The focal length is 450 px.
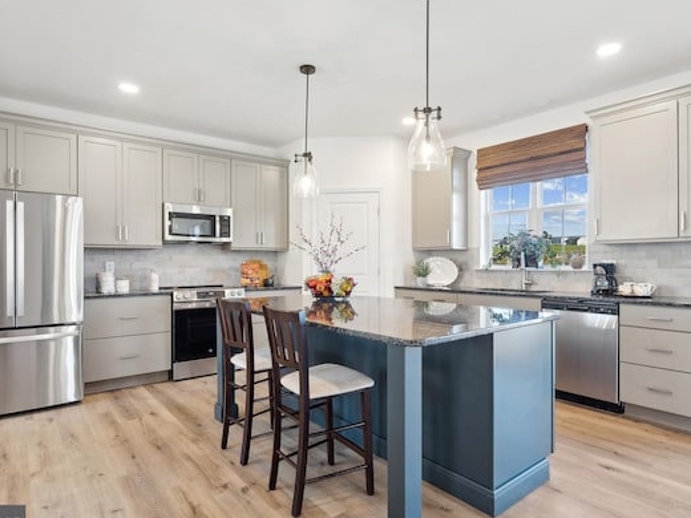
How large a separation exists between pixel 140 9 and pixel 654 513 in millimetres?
3736

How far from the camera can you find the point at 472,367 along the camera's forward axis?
211 cm

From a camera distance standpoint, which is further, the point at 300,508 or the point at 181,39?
the point at 181,39

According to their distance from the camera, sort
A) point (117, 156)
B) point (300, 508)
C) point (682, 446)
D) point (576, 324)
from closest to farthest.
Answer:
point (300, 508) < point (682, 446) < point (576, 324) < point (117, 156)

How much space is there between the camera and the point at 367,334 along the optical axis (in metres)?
1.89

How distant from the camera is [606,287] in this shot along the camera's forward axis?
12.1ft

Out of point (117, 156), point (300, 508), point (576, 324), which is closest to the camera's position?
point (300, 508)

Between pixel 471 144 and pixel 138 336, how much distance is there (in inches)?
156

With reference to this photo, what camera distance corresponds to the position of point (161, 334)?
4449mm

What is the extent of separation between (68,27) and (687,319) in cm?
442

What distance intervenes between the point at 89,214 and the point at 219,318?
2.29 meters

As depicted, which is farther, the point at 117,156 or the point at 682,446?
the point at 117,156

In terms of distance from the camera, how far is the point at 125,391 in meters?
4.21

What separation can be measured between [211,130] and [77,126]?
1340 millimetres

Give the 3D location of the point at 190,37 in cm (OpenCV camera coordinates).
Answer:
(-101, -145, 296)

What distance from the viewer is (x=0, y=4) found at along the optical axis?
259 centimetres

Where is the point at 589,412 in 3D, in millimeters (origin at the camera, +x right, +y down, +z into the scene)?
(1876, 1178, 3430)

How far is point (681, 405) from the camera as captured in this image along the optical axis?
3002 millimetres

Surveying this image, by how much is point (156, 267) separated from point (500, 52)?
13.0ft

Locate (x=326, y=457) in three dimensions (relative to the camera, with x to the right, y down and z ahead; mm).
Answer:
(-111, 1165, 2671)

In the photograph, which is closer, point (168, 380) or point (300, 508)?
point (300, 508)

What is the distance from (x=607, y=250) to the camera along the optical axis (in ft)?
12.6

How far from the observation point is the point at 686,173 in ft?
10.3
